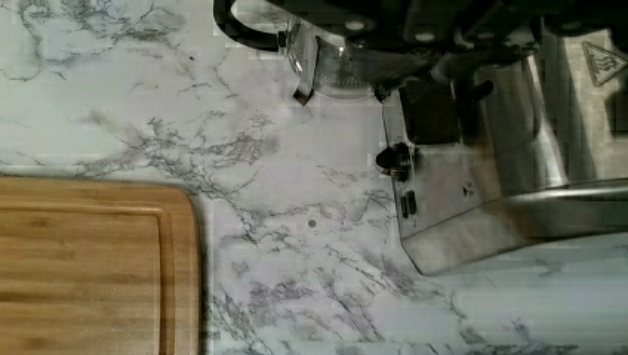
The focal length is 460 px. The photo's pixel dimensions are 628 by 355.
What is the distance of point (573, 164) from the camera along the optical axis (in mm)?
195

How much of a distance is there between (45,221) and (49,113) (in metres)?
0.094

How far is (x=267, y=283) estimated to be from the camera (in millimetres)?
348

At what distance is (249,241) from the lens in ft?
1.164

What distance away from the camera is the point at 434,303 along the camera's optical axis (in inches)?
14.02

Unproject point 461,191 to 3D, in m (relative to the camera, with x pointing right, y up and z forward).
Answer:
(0.072, -0.010, 0.235)

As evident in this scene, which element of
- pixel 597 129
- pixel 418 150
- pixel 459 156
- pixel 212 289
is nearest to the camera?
pixel 597 129

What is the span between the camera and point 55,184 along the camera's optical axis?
1.097 feet

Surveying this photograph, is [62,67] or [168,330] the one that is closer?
[168,330]

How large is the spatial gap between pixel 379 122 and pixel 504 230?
0.192 metres

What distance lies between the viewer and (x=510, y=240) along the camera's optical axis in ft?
0.717

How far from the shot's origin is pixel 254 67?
0.394 metres

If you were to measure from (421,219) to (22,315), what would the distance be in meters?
0.274

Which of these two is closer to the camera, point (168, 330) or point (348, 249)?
point (168, 330)

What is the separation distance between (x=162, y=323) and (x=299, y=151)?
164 millimetres

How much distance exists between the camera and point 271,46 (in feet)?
1.199

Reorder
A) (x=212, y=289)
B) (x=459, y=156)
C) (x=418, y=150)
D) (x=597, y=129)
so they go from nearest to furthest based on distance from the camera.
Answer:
1. (x=597, y=129)
2. (x=459, y=156)
3. (x=418, y=150)
4. (x=212, y=289)

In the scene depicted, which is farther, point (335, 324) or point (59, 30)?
point (59, 30)

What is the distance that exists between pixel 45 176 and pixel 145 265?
112mm

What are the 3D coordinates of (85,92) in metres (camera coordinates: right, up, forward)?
(-0.193, 0.066, 0.375)

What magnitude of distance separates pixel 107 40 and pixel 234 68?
0.358 ft

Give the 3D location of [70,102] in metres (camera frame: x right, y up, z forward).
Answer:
(-0.203, 0.057, 0.371)

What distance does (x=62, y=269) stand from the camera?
319 millimetres
